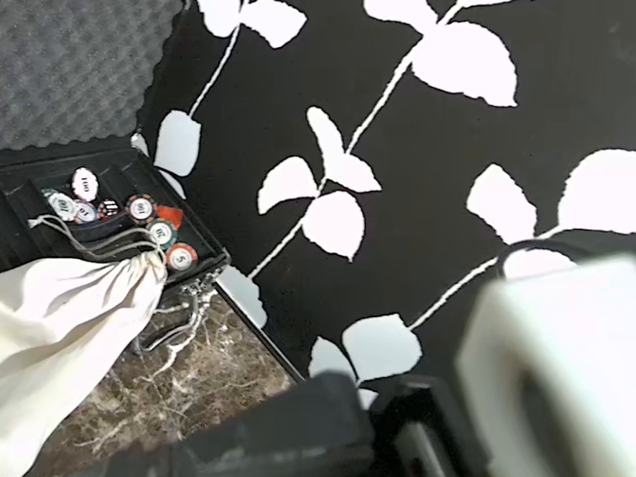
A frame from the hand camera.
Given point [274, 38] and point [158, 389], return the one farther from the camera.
Point [274, 38].

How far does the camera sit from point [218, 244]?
0.740 metres.

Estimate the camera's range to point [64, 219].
0.599 metres.

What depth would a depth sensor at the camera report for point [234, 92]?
0.749 metres.

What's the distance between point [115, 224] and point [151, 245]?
0.050 metres.

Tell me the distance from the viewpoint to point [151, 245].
0.670 metres.

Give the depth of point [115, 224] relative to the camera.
0.654 metres.

